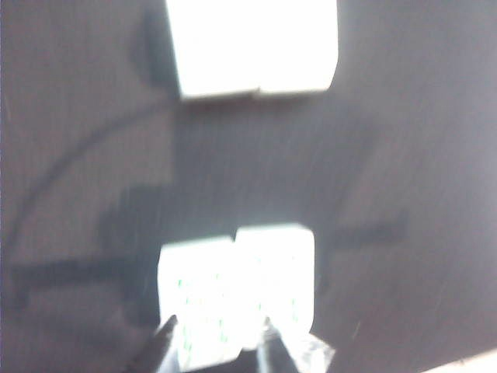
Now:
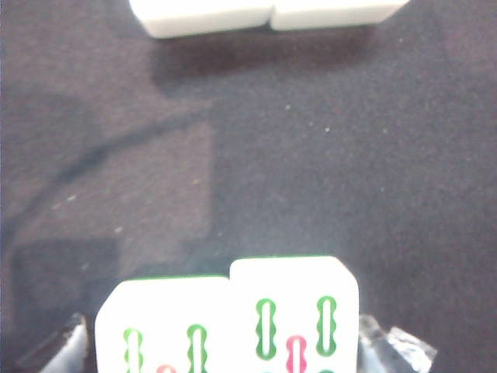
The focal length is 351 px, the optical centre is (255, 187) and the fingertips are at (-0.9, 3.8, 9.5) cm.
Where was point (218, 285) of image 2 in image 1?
[229, 247]
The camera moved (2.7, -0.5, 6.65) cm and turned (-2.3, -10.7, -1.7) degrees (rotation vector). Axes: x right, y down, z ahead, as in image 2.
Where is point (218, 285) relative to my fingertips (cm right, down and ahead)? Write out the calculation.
Match in image 1: (229, 247)
Lens distortion: small
Without the rotation = (229, 247) rotated by (2.3, 10.7, 1.7) degrees = (293, 233)
Parallax in x = 293 - 218 = 75 px
Pixels from centre = 293 - 255 = 38 px
Depth = (focal length × move right - pixels from centre × move ahead) / parallax = (351 × 2.7 - 38 × 6.65) / 75 = (947.7 - 252.7) / 75 = 695 / 75 = 9.3 cm
Right of the camera = (x - centre x) × depth / focal length = (218 - 255) × 9.3 / 351 = -1.0 cm
Down from the camera = (y - centre y) × depth / focal length = (285 - 187) × 9.3 / 351 = 2.6 cm
Offset = (right, down, depth) - fingertips = (-1.0, 2.6, 9.3) - (-0.9, 3.8, 9.5) = (-0.1, -1.2, -0.2) cm
If I closed now, would that point be between the fingertips? maybe
